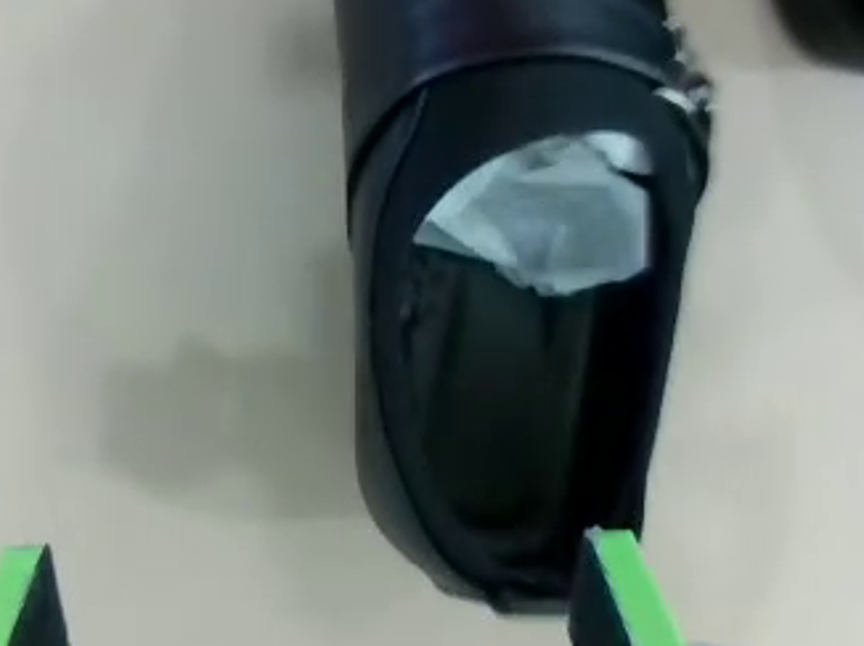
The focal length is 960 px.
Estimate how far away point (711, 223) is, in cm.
27.9
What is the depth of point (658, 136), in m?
0.18
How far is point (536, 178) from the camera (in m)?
0.20
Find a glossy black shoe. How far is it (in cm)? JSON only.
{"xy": [526, 96], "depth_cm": 17.4}
